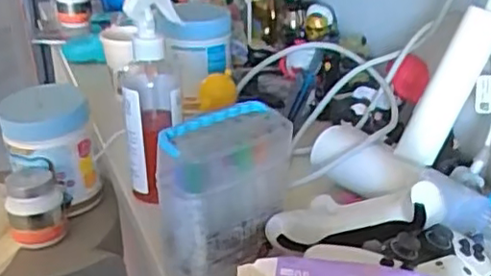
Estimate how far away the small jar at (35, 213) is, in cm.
70.6
